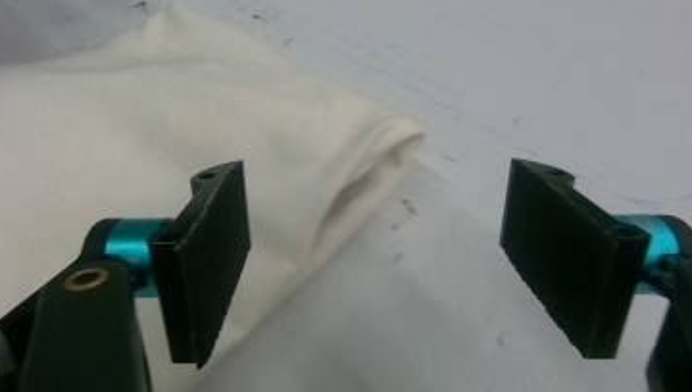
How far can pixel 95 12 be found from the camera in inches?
9.73

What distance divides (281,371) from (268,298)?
22mm

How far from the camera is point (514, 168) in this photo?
3.96 inches

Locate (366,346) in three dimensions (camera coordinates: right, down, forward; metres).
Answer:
(0.006, 0.048, 0.134)

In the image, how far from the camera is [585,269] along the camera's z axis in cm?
7.8

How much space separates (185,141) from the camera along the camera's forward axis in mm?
153

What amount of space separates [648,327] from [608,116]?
0.098 m

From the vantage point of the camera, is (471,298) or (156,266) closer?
(156,266)

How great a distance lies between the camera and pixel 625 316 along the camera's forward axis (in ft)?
0.246

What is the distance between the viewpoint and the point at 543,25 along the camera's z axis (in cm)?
23.3

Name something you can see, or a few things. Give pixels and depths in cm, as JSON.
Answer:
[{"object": "cloth", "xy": [122, 154], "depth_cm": 14.8}]

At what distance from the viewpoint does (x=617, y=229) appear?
73mm

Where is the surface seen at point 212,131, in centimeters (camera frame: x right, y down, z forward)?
(-5.0, -2.4, 15.6)

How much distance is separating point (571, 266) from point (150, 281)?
7.9cm

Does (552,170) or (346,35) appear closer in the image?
(552,170)

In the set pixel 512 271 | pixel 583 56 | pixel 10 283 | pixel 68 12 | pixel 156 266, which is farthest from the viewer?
pixel 68 12

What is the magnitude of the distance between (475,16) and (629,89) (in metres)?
0.088

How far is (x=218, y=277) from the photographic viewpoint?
83 millimetres
